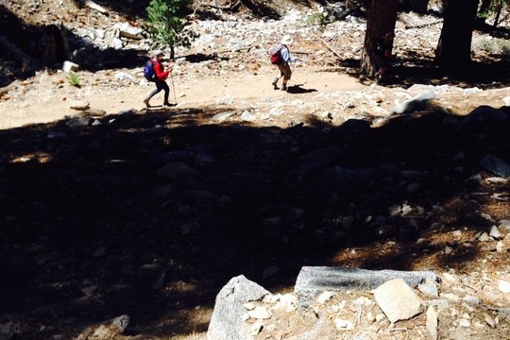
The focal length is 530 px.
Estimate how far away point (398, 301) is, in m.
3.256
